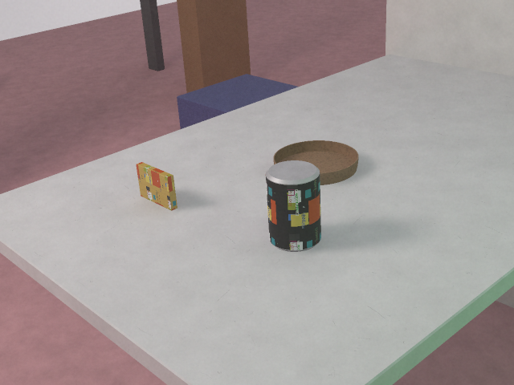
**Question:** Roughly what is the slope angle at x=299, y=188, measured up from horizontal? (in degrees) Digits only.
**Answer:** 90

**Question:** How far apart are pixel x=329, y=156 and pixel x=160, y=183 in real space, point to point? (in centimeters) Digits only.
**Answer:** 32.7

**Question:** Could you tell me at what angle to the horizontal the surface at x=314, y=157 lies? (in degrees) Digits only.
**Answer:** 0

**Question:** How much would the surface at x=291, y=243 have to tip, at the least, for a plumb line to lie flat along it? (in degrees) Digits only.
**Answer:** 0

